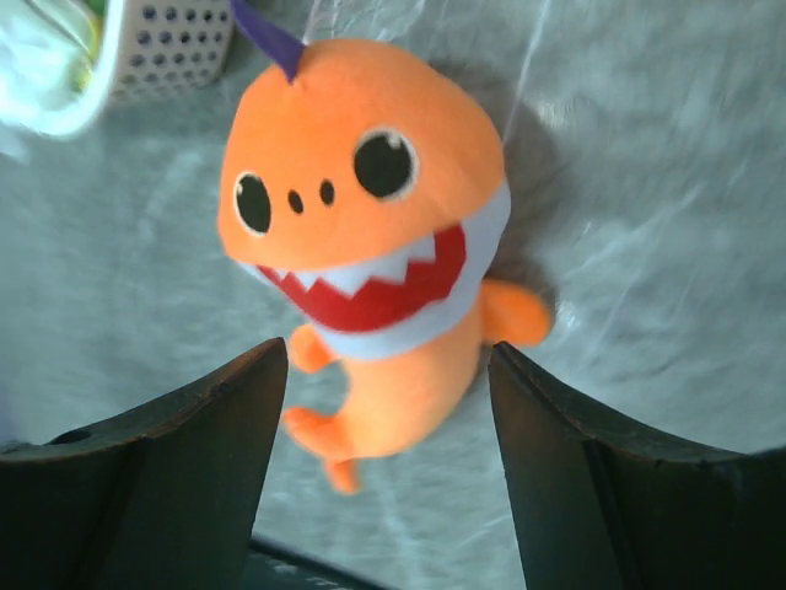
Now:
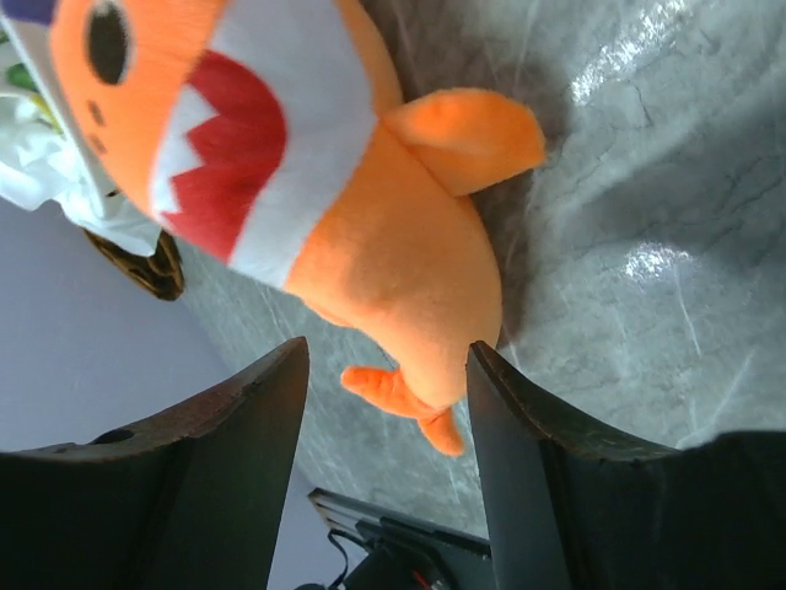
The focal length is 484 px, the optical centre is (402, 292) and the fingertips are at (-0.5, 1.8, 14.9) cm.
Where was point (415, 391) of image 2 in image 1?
[344, 438]
